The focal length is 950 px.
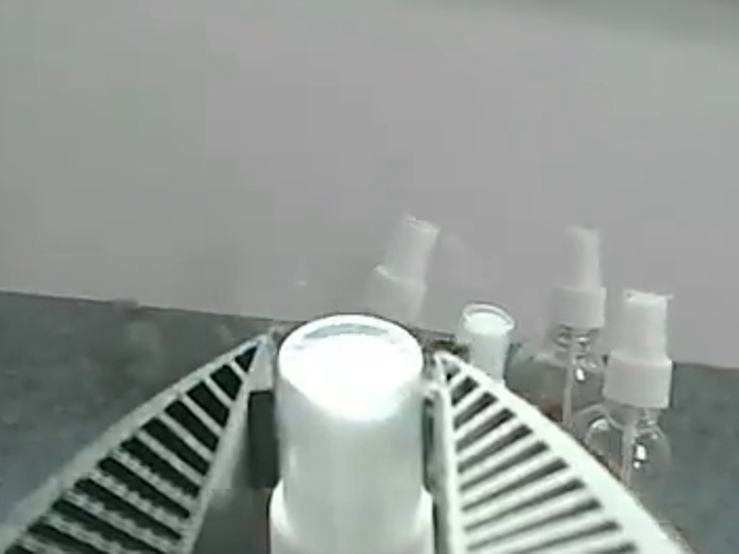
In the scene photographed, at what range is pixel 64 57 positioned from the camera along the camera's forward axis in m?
0.468

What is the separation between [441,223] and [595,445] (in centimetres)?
20.6

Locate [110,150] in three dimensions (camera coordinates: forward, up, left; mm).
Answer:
(496, 68, 139)

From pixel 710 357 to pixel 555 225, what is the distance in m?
0.139

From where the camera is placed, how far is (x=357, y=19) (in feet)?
1.560

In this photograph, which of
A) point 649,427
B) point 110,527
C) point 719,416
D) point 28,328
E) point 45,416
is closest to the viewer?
point 110,527

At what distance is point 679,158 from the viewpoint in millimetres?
537

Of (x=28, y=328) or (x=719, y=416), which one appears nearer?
(x=28, y=328)

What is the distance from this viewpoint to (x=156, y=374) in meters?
0.489

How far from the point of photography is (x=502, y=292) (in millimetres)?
571

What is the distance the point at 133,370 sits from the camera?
489mm

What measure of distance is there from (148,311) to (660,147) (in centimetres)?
30.2

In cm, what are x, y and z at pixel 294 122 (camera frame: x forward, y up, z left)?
(50.1, 8.2, 4.0)

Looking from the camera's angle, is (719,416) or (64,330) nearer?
(64,330)

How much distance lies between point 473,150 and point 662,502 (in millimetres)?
203

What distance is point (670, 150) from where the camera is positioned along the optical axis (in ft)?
1.752

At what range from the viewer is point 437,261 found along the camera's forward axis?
556mm

